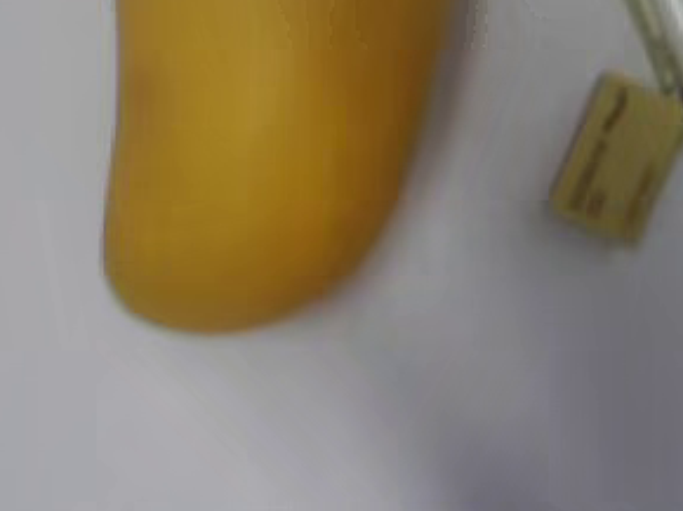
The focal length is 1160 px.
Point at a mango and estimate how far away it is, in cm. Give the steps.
Pixel: (286, 22)
Edge pixels: (119, 104), (422, 120)
Size in the image = sqrt((422 - 119)^2 + (120 - 104)^2) = 303 px
True size: about 5.9 cm
Depth = focal length * true size / size in the image = 1160 * 5.9 / 303 = 22.6 cm
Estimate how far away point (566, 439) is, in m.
0.272
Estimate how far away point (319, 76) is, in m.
0.211
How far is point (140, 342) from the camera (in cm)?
27.1
